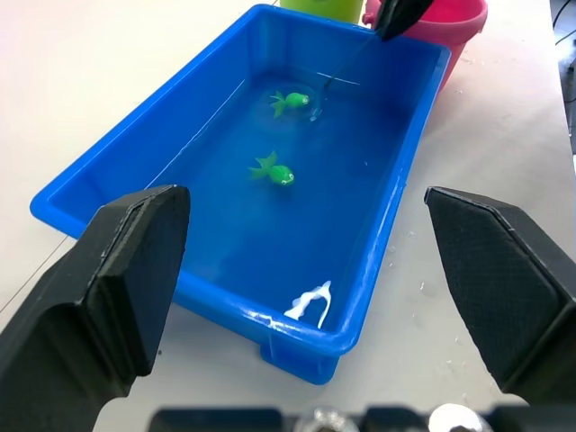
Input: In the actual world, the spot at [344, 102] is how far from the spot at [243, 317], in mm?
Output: It's about 266 mm.
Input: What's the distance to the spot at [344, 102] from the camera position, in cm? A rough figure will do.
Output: Somewhere near 36 cm.
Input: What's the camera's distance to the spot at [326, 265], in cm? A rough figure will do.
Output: About 25 cm.
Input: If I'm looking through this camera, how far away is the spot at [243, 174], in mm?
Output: Maybe 301 mm.
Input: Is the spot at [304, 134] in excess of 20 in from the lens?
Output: No
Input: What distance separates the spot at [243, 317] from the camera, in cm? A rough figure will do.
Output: It's roughly 17 cm from the lens.
